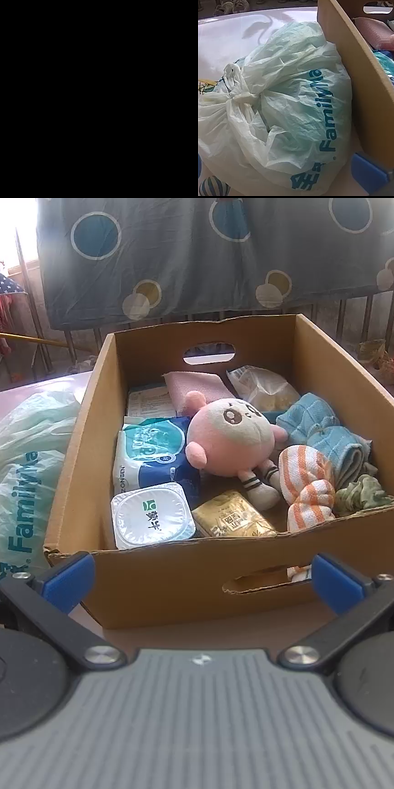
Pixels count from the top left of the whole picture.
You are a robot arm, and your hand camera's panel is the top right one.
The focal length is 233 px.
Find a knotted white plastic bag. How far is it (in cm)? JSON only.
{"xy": [280, 102], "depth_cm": 27.3}
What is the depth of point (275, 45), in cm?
31.2
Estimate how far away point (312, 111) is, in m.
0.26
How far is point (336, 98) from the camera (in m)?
0.28
